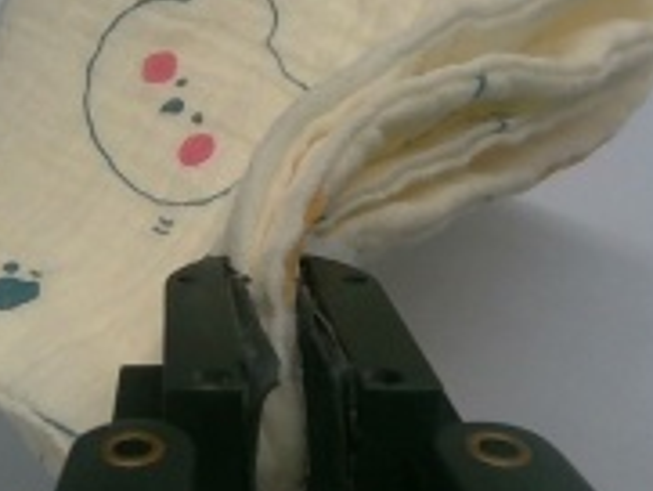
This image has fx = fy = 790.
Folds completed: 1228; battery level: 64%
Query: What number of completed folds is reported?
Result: 1228 folds
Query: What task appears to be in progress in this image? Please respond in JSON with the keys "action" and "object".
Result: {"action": "gripping", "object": "folded fabric"}
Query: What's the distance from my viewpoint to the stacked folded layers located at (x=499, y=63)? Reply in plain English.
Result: Approximately 118 mm.
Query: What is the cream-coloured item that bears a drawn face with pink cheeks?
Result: It is a piece of soft fabric with a printed cartoon design.
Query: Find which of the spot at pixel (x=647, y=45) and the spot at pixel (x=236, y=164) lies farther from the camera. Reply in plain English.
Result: The spot at pixel (x=236, y=164) is the farther one.
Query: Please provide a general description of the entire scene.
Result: A black two-jawed gripper is pinching cream-coloured fabric printed with simple cartoon drawings. The fabric is gathered into folds between the jaws, and part of it spreads out on the left. A plain, pale surface is visible on the right.
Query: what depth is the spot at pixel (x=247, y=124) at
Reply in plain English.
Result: I'd say 162 mm.
